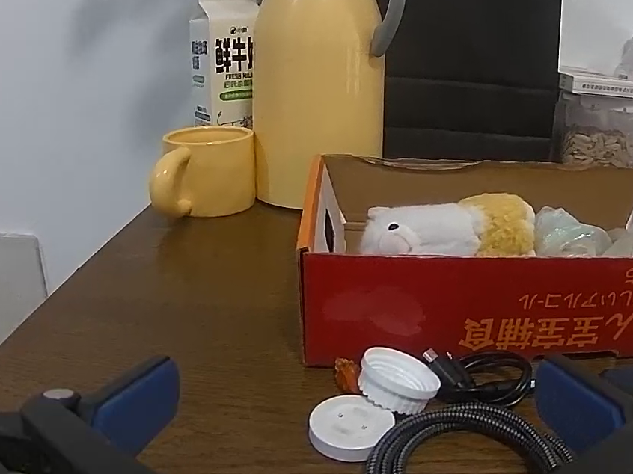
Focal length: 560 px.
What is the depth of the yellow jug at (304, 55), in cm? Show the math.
Actual size ≈ 13.0 cm
Edge pixels: (255, 47), (383, 68)
Size in the image = √((383 - 255)² + (68 - 47)²) = 130 px
Depth = focal length × actual size / size in the image = 560 × 13.0 / 130 = 56.0 cm
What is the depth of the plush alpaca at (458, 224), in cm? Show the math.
Actual size ≈ 11.3 cm
Edge pixels: (367, 224), (534, 224)
Size in the image = 534 - 367 = 167 px
Depth = focal length × actual size / size in the image = 560 × 11.3 / 167 = 37.9 cm
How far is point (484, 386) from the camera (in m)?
0.272
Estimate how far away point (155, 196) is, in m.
0.484
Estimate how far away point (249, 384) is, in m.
0.292
